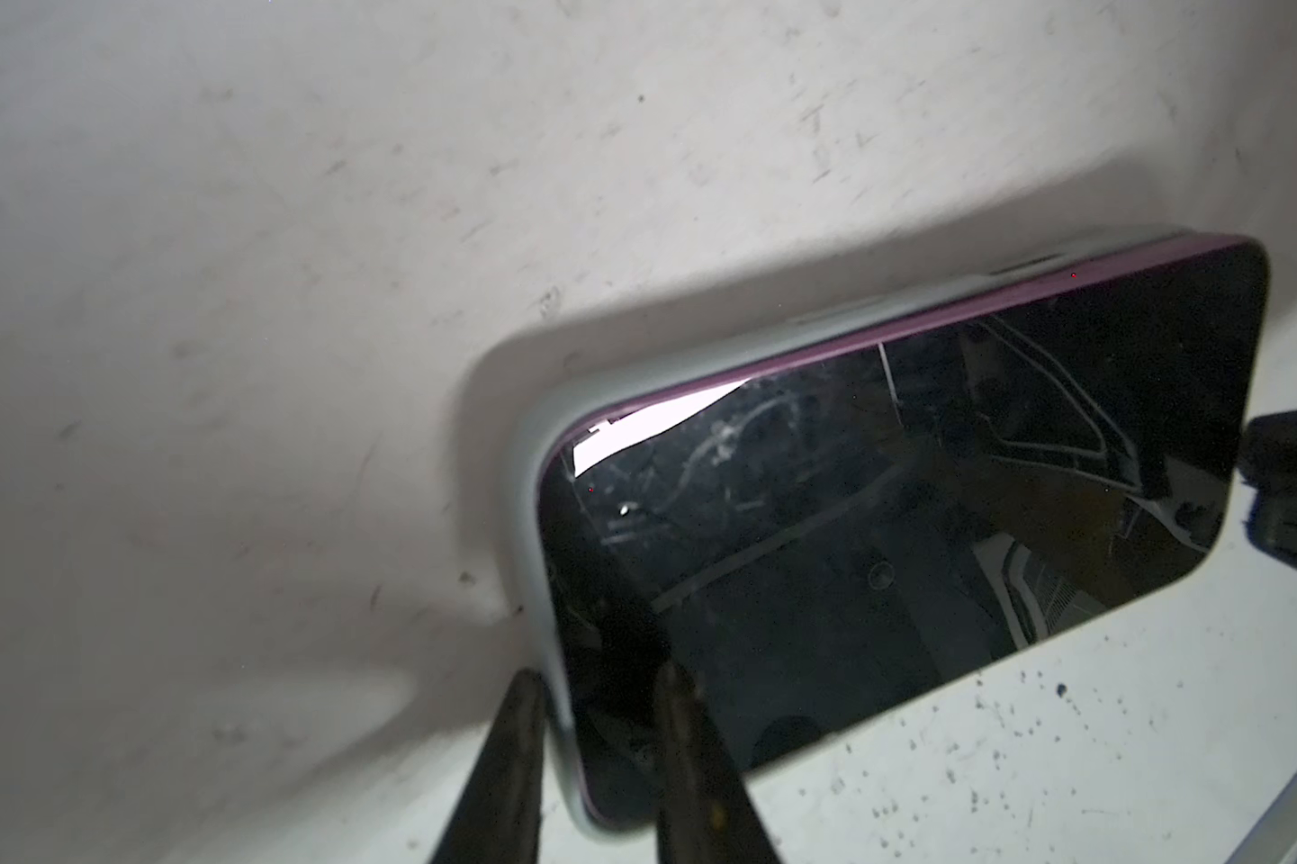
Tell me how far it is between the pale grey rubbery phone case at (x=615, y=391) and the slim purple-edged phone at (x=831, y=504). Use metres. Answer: Estimated: 0.04 m.
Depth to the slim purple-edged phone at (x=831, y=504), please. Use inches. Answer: Estimated at 4 in.
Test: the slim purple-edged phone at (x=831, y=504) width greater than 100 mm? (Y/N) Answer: N
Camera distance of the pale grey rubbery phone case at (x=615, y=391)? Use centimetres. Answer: Approximately 9 cm.
